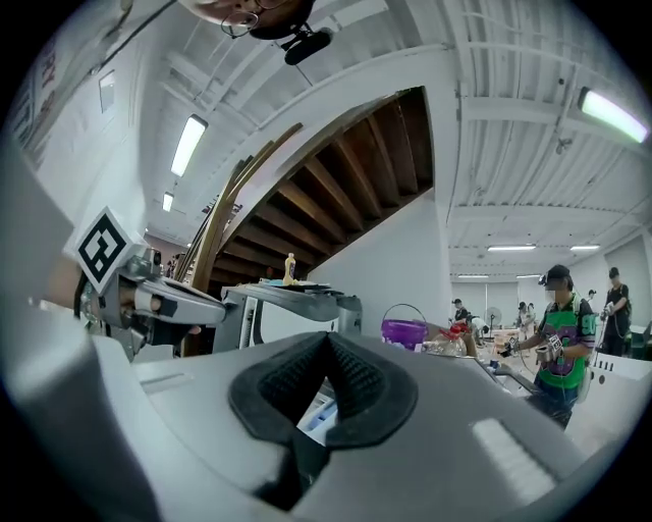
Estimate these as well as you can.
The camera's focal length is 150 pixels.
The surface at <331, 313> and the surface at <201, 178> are three hundred five centimetres apart.
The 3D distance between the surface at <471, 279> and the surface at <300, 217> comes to five hundred eighty-nine centimetres.
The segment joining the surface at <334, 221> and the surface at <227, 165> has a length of one hundred sixty-nine centimetres.
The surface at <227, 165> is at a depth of one hundred seventy-one centimetres.
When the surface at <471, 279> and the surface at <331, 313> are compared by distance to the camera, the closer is the surface at <331, 313>.
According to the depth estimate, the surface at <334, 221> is one hundred seventy-four centimetres from the camera.
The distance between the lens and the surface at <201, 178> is two hundred five centimetres.
